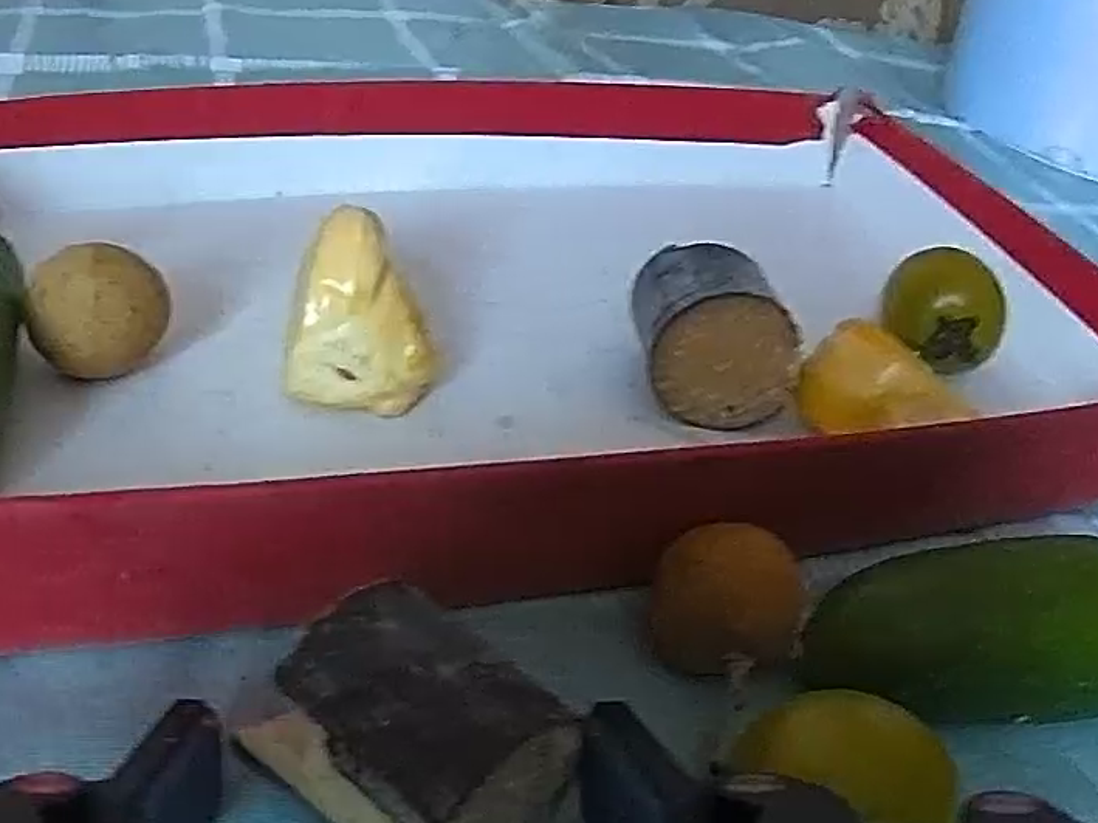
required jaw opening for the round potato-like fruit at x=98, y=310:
31 millimeters
